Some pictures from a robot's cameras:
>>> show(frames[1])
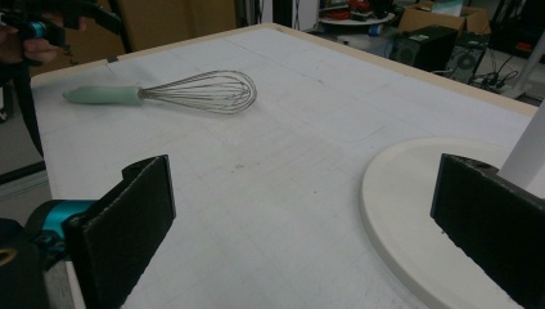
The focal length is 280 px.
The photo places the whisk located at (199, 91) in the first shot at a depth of 43.3 centimetres.
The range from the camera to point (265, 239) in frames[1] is 22.1 centimetres.
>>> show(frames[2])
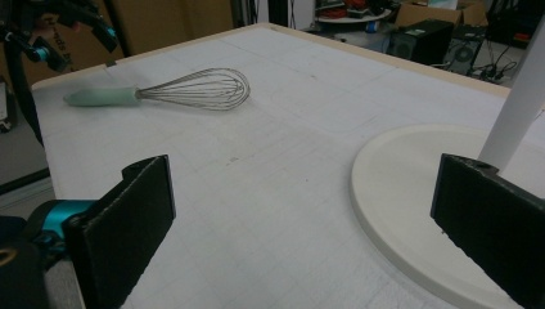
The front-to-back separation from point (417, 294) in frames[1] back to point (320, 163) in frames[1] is 10.7 centimetres.
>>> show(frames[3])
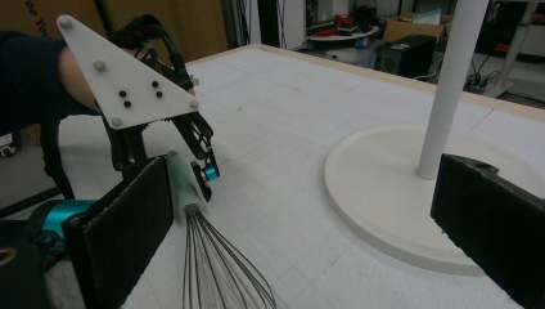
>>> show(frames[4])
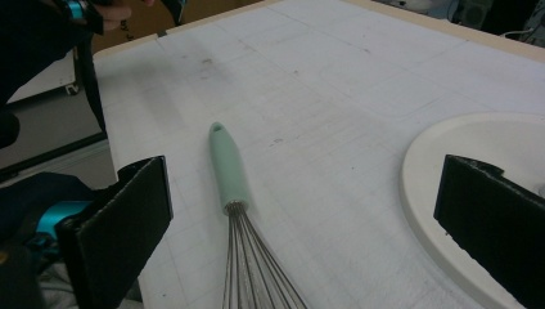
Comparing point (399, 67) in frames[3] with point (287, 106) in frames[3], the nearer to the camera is point (287, 106) in frames[3].
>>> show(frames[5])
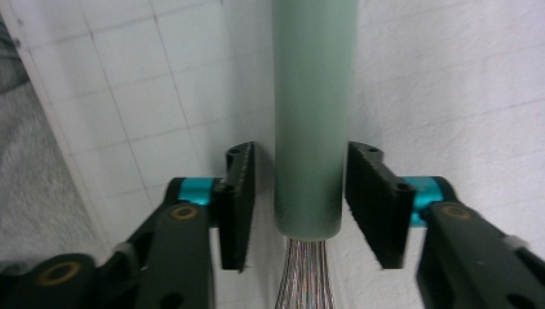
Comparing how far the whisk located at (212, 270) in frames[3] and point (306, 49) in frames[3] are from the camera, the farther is point (306, 49) in frames[3].
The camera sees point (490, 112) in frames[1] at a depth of 36.4 centimetres.
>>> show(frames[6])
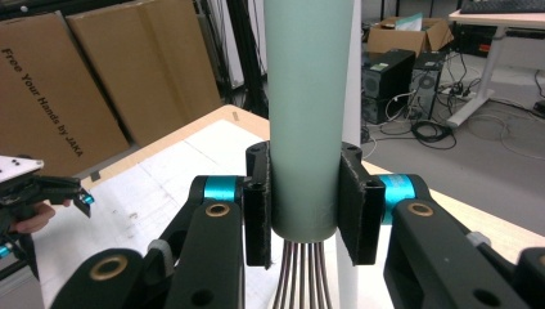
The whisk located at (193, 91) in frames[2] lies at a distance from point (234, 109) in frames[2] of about 10.1 centimetres.
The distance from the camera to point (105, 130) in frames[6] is 188.6 centimetres.
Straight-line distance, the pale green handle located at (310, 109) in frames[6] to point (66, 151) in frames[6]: 214.2 centimetres.
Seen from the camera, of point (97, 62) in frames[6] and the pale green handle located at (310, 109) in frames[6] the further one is point (97, 62) in frames[6].
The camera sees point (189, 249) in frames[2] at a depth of 21.6 centimetres.
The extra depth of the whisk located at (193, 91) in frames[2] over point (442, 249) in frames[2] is 24.9 centimetres.
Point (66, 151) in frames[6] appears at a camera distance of 176.4 centimetres.
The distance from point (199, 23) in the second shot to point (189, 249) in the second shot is 198.1 centimetres.
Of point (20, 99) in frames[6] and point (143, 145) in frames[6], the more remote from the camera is point (143, 145) in frames[6].
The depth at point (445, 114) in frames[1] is 36.4 centimetres.
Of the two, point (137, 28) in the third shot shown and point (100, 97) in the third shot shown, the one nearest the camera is point (100, 97) in the third shot shown.
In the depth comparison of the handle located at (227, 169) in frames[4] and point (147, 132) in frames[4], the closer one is the handle located at (227, 169) in frames[4].
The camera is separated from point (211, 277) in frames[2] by 19.7 centimetres.
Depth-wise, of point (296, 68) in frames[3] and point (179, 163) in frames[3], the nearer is point (179, 163) in frames[3].
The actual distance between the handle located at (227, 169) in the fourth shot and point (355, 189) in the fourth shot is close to 11.1 centimetres.
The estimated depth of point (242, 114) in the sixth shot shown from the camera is 83.9 centimetres.
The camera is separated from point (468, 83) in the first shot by 154.5 centimetres.
